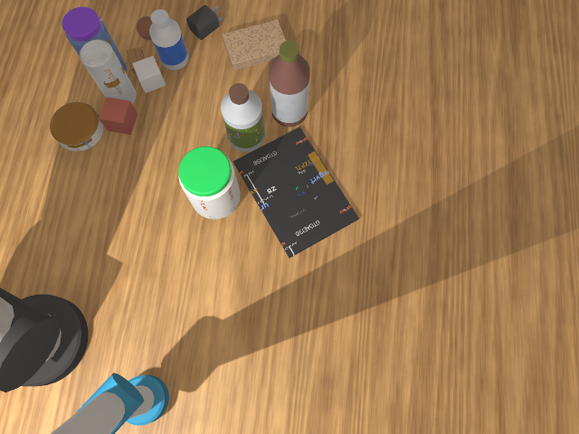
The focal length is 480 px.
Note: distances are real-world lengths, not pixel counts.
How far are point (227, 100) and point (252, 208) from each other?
0.19 m

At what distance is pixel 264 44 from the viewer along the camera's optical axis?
2.976ft

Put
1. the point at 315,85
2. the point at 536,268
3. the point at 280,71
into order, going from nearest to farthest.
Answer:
the point at 280,71, the point at 536,268, the point at 315,85

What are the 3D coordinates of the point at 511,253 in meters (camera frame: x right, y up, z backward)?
(0.373, -0.061, -0.806)

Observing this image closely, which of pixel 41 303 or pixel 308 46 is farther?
pixel 308 46

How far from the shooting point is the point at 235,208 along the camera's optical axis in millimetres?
824

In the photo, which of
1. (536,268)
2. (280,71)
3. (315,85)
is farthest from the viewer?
(315,85)

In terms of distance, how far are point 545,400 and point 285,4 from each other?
844 mm

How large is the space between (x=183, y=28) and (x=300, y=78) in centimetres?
33.4

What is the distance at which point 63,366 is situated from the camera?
0.72m

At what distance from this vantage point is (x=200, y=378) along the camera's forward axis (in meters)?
0.75

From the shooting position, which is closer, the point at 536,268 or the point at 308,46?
the point at 536,268

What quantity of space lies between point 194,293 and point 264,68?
17.44 inches

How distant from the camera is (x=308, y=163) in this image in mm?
847

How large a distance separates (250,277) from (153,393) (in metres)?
0.23

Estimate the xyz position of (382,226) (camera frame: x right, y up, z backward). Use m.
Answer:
(0.158, -0.016, -0.821)

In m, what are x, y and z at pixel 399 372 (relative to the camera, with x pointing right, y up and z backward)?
(0.171, -0.242, -0.749)

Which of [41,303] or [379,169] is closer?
[41,303]

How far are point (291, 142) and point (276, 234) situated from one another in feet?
0.57

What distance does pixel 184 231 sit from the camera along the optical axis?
819mm

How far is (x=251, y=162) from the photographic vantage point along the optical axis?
84.7cm

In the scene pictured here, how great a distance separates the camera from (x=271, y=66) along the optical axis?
761 millimetres

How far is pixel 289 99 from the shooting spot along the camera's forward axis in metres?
0.79
